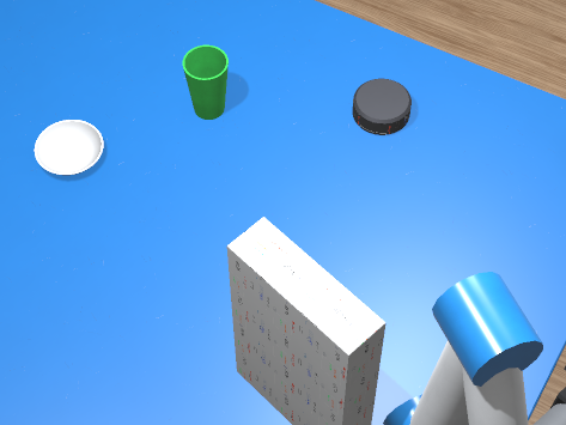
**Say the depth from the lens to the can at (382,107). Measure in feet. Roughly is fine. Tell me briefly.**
It's roughly 6 feet from the lens.

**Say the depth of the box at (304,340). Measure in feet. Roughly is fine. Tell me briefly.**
It's roughly 4 feet from the lens.

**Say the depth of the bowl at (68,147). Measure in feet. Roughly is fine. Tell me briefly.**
It's roughly 6 feet from the lens.

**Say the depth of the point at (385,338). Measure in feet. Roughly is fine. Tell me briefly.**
It's roughly 5 feet from the lens.

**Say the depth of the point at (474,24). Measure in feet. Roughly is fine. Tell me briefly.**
It's roughly 9 feet from the lens.

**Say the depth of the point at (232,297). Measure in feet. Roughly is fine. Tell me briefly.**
It's roughly 5 feet from the lens.

